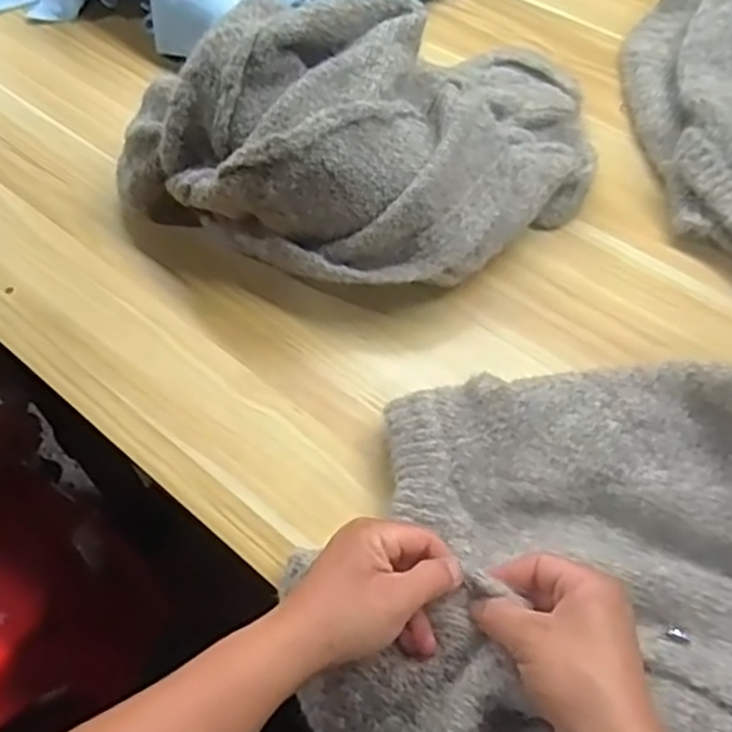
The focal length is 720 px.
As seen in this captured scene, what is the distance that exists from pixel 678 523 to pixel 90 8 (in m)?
0.819

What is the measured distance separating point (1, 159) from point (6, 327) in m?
0.233

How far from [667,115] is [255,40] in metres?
0.396

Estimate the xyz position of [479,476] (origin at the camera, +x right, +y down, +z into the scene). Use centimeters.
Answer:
(7.5, 7.4, 48.0)

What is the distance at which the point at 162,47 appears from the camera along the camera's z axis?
77.4cm

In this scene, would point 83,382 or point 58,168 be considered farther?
point 58,168

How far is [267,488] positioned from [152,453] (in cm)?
8.7

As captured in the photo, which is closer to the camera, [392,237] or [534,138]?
[392,237]

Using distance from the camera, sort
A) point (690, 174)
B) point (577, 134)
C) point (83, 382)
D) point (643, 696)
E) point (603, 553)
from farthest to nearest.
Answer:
point (577, 134)
point (690, 174)
point (83, 382)
point (603, 553)
point (643, 696)

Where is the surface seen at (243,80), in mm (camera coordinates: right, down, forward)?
(-91, -213, 535)

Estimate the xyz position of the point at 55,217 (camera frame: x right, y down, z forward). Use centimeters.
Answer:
(-28.5, -13.7, 65.6)

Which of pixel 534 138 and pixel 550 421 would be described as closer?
pixel 550 421

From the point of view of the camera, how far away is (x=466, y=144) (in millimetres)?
560

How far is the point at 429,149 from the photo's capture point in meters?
0.550

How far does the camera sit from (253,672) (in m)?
0.359

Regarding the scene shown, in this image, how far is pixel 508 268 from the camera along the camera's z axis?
2.003 feet

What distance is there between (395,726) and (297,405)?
0.763 ft

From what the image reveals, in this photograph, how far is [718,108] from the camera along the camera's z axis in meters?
0.625

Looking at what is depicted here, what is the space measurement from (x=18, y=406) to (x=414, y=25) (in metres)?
0.523

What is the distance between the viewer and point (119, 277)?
615 mm

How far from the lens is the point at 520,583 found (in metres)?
0.410

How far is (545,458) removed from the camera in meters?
0.484

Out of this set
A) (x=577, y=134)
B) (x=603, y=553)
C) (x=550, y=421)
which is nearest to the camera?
(x=603, y=553)
